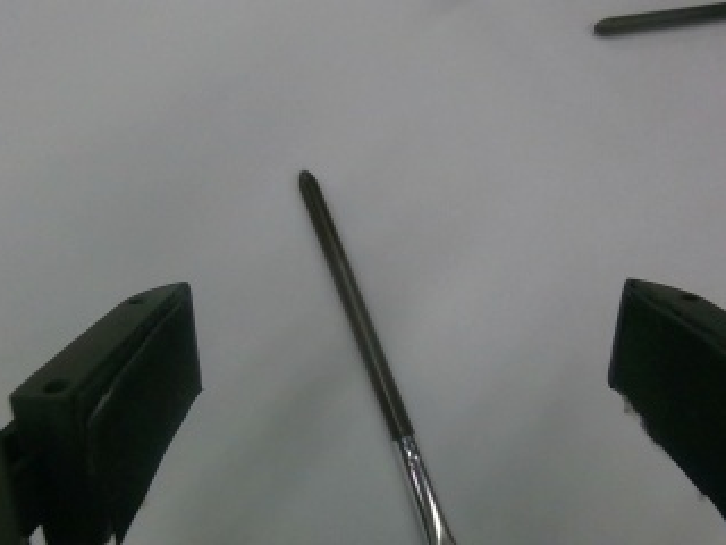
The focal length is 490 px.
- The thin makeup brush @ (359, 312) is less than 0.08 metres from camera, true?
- no
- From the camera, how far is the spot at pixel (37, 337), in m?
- roughly 0.165 metres
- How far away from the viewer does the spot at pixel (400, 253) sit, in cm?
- roughly 18.4 centimetres
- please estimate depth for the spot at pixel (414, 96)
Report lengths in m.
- roughly 0.210 metres
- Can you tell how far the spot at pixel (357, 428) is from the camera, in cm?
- roughly 16.1 centimetres
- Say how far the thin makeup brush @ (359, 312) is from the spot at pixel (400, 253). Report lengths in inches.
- roughly 1.1 inches
